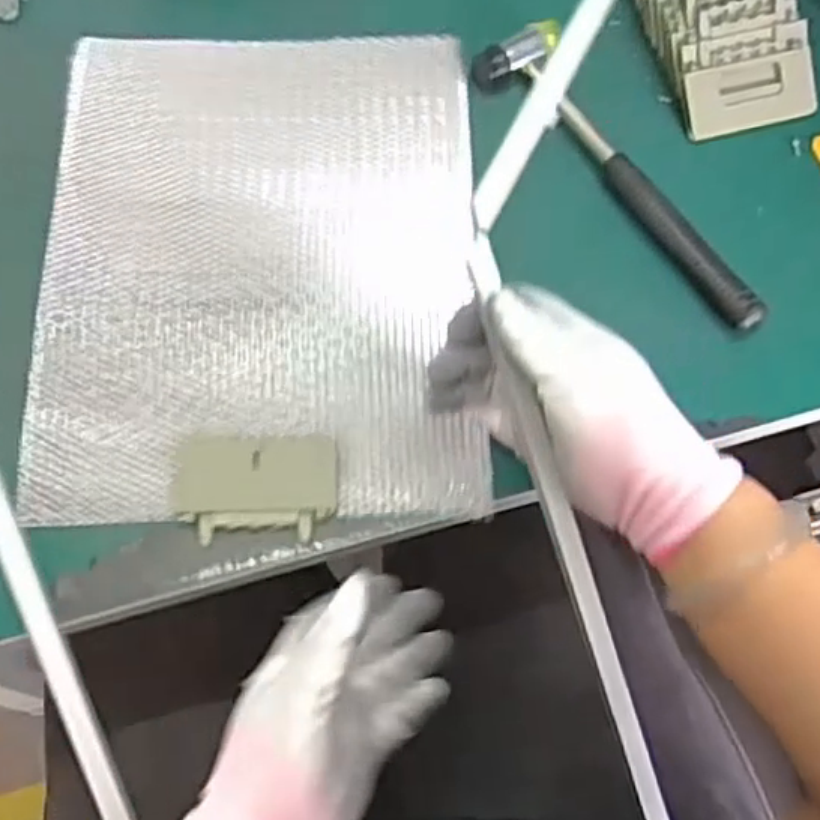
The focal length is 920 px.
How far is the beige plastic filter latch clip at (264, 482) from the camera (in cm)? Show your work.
Edge pixels: (170, 490), (338, 490)
Real size ≈ 9.1 cm
Size in pixels = 338 - 170 = 168 px
Depth = focal length × real size / size in pixels = 920 × 9.1 / 168 = 49.8 cm
